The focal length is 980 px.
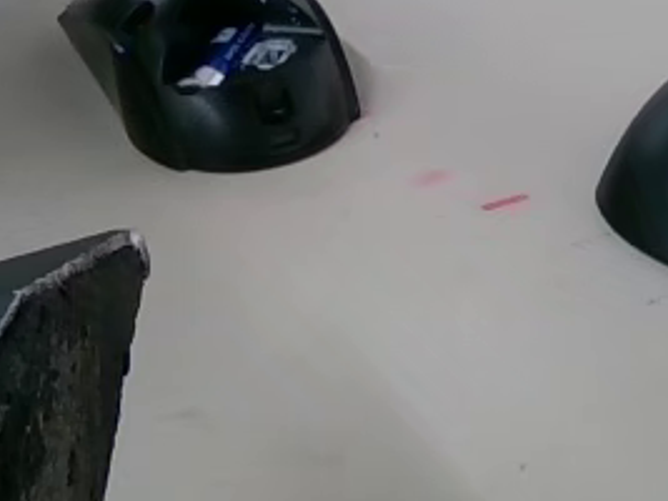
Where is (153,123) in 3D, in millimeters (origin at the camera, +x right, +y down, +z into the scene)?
(-44, -31, 243)

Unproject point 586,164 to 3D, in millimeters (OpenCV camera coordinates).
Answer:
(63, -22, 241)

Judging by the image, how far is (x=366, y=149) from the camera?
25.0 centimetres

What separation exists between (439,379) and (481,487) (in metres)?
0.026

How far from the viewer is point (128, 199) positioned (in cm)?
23.5

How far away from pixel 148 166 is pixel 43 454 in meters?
0.175

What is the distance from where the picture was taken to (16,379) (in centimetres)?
7.2

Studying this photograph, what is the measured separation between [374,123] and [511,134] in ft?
0.120

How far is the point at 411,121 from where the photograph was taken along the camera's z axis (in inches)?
10.32

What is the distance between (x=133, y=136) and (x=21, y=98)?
0.047 m

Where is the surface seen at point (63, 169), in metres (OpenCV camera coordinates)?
(-0.067, -0.021, 0.248)

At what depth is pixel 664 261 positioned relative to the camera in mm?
206

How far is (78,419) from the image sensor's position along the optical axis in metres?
0.085

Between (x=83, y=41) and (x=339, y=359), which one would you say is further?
(x=83, y=41)

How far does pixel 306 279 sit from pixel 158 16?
0.086m

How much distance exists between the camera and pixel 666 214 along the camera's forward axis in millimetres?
205

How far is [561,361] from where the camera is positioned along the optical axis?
18.2 cm

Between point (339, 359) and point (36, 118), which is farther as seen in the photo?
point (36, 118)

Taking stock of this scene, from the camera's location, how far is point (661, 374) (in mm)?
178

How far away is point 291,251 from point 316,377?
0.041 m
